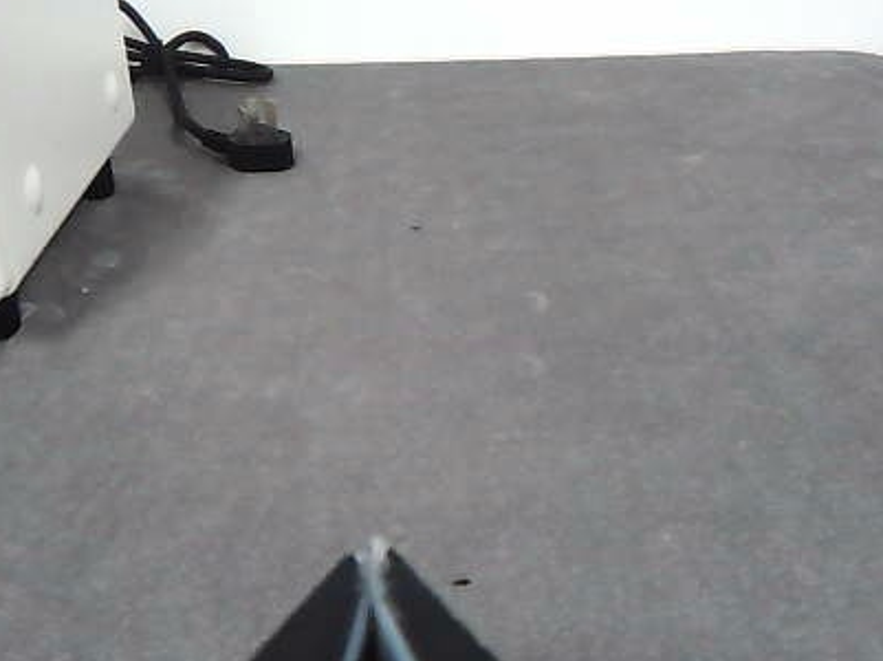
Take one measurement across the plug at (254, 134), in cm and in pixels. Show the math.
Physical span ~ 3.3 cm
Opposite edges: (232, 134), (289, 134)
Span in pixels = 289 - 232 = 57 px
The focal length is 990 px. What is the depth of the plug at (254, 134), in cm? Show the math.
Depth = focal length * physical span / span in pixels = 990 * 3.3 / 57 = 57.3 cm
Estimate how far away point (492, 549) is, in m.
0.301
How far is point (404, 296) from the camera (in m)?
0.434
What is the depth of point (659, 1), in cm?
71.1
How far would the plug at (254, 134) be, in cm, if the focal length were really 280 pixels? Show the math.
Depth = focal length * physical span / span in pixels = 280 * 3.3 / 57 = 16.2 cm
